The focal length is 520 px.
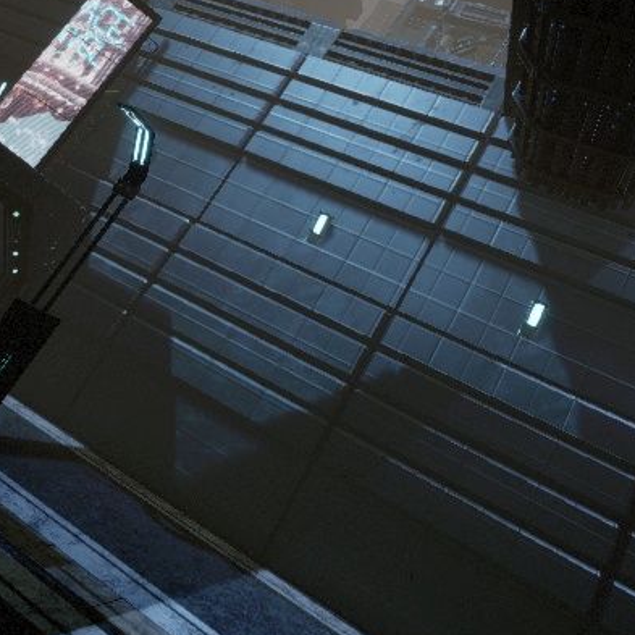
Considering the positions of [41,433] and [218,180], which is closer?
[41,433]

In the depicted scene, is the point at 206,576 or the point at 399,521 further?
the point at 399,521

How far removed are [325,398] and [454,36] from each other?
26.1 metres

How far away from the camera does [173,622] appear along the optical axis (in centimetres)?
689

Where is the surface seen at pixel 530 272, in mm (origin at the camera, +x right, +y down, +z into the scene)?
(4903, -1033, 11290)

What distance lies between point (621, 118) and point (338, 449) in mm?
8382

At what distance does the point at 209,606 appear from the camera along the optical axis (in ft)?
25.6

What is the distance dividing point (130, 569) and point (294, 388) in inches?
193

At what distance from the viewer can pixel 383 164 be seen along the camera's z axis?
13.1 m

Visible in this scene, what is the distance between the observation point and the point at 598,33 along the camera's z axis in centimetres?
732

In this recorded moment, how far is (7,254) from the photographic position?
13800 mm

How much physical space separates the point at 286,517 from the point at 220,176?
899 cm

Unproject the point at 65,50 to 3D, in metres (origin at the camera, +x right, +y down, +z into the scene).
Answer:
(-7.92, -8.54, 17.64)

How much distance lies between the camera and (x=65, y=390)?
13.5 m

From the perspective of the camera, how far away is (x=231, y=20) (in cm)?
1674

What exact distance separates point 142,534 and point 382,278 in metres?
7.07

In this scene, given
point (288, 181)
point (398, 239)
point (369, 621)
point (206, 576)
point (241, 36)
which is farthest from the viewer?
point (241, 36)

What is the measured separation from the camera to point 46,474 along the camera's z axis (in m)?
9.78

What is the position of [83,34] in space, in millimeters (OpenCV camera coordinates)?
(-7516, -9250, 17942)

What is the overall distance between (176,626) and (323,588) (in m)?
4.26

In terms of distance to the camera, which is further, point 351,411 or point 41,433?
point 41,433

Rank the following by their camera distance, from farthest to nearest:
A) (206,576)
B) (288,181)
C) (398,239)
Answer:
(288,181), (398,239), (206,576)

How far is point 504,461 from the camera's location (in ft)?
33.3
